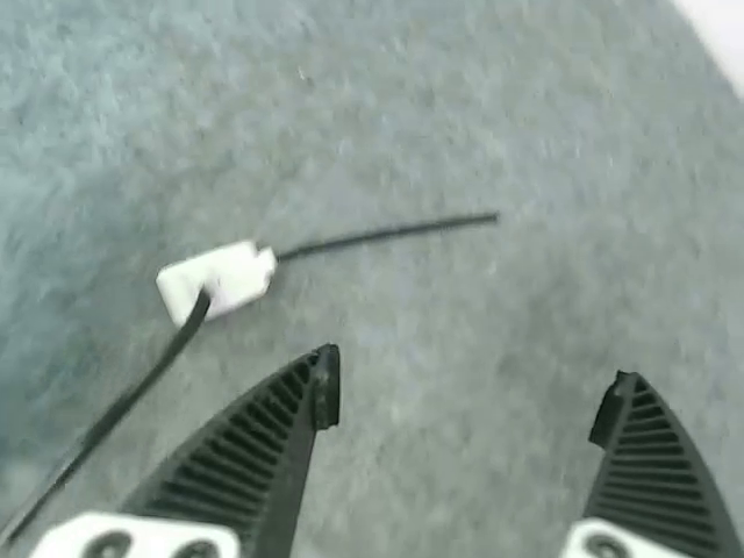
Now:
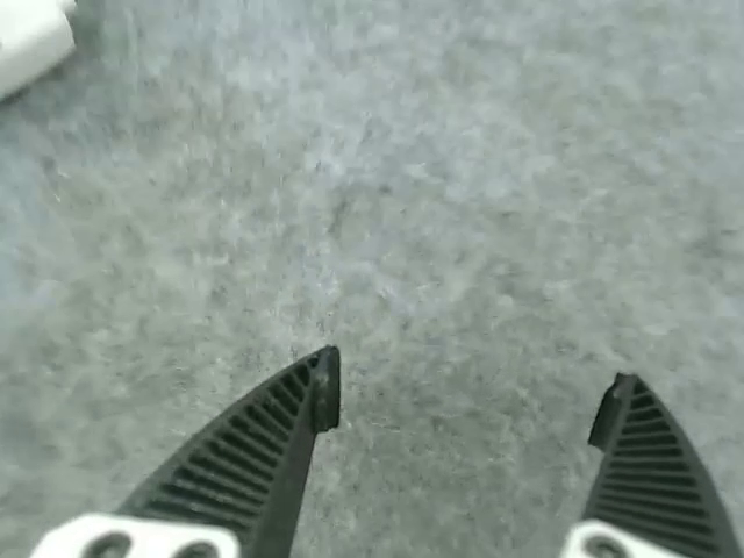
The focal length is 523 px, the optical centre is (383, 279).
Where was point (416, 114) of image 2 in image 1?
[465, 387]
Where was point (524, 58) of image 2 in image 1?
[560, 366]
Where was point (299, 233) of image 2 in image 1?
[357, 446]
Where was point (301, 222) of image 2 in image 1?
[361, 440]
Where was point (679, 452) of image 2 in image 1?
on the gripper
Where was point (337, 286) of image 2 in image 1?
[366, 489]
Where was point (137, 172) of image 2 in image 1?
hidden
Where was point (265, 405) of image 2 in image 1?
on the gripper
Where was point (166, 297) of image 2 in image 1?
hidden
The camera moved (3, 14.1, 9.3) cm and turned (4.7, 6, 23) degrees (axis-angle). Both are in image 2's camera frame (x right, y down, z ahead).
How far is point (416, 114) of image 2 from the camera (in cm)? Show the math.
Match in image 1: (465, 387)
Lens distortion: small
Without the rotation = (465, 387) rotated by (-4.7, -6, -23) degrees = (456, 399)
Disparity in y = 399 - 114 = 285 px
Pixels from centre = 399 - 279 = 120 px
Depth = (focal length × move down - pixels from centre × move ahead) / disparity = (523 × 14.1 - 120 × 9.3) / 285 = (7374.3 - 1116) / 285 = 6258.3 / 285 = 22.0 cm
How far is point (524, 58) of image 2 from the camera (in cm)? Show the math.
Match in image 1: (560, 366)
Lens distortion: small
Without the rotation = (560, 366) rotated by (-4.7, -6, -23) degrees = (531, 342)
Disparity in y = 342 - 58 = 284 px
Pixels from centre = 342 - 279 = 63 px
Depth = (focal length × move down - pixels from centre × move ahead) / disparity = (523 × 14.1 - 63 × 9.3) / 284 = (7374.3 - 585.9) / 284 = 6788.4 / 284 = 23.9 cm
